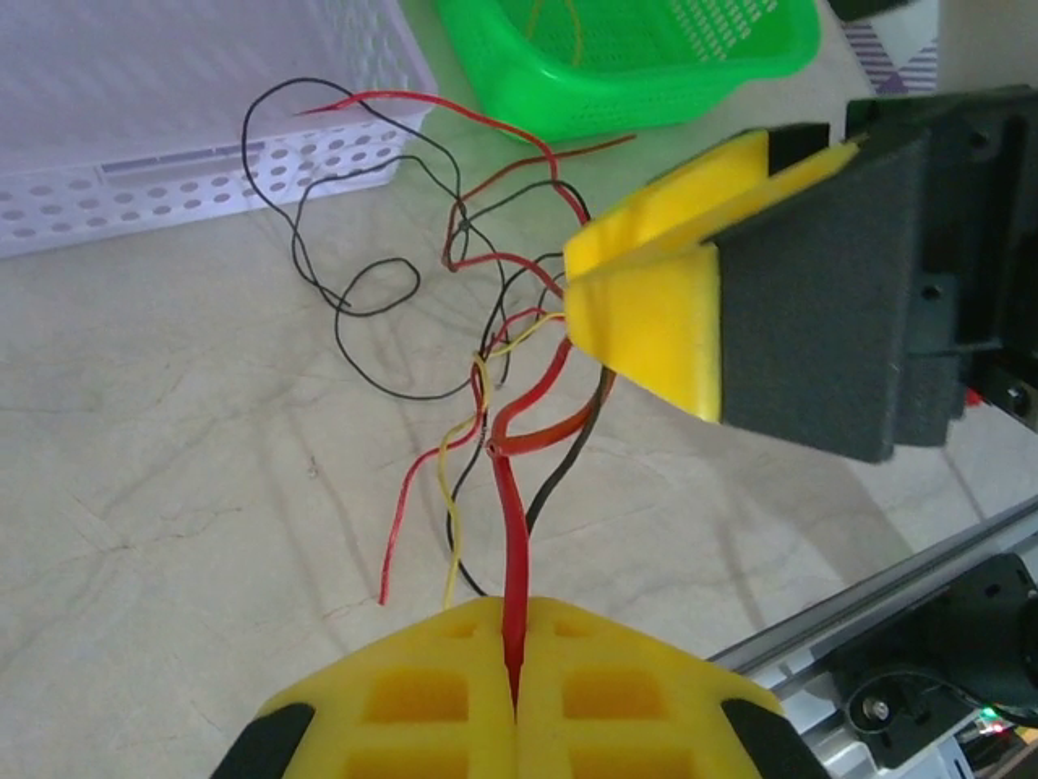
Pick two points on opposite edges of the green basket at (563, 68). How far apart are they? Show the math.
True size ~ 21.7 cm
Edges: (466, 70), (795, 70)
Size in pixels = 795 - 466 = 329 px
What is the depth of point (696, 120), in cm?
51.3
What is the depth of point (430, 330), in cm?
37.5
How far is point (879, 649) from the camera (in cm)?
40.0
